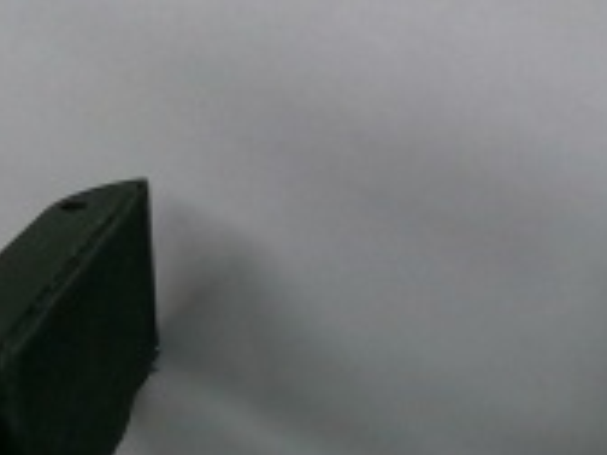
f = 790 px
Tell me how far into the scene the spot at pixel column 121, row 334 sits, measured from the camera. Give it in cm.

That's 8.3cm.

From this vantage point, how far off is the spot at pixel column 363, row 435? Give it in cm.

10.2cm.

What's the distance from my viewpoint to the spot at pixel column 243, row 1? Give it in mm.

About 132mm.

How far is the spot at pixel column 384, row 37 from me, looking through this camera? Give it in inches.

I'd estimate 5.0in.

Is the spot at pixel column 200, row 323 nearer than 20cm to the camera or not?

Yes

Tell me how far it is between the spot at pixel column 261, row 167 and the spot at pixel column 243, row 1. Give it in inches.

They're about 1.3in apart.

